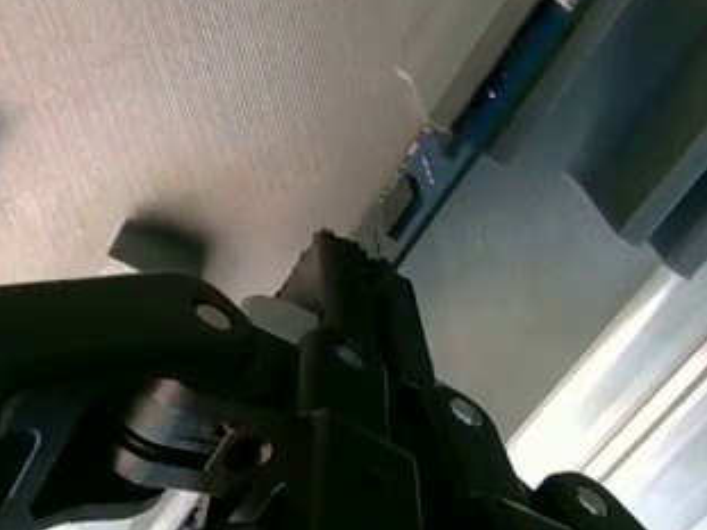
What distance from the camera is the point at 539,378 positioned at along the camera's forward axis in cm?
18.3

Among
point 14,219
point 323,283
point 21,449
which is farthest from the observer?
point 14,219

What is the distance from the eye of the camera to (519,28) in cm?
13.0

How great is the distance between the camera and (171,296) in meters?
0.118

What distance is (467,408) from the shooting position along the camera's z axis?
0.132 metres

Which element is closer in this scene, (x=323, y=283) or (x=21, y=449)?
(x=21, y=449)

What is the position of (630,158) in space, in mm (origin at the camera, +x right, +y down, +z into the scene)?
(45, -17, 152)

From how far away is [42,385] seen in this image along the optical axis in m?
0.092

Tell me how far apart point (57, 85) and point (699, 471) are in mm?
154

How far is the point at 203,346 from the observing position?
0.110 meters

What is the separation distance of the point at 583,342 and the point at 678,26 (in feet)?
0.197

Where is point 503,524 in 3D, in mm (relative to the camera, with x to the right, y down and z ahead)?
(16, 29, 98)

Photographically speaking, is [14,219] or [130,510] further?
[14,219]

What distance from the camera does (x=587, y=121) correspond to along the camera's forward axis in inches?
6.32

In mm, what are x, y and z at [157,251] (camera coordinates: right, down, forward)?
(-36, -2, 165)

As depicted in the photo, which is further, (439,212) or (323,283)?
(439,212)

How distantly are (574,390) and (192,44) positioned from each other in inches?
4.03

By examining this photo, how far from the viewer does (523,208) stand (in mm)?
167

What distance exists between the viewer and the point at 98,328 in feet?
0.337

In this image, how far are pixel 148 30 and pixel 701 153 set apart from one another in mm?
88

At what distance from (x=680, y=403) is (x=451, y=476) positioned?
9.8 centimetres

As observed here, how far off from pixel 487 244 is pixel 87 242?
0.244 feet

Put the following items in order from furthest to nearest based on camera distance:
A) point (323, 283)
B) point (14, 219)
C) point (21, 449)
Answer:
point (14, 219) > point (323, 283) > point (21, 449)
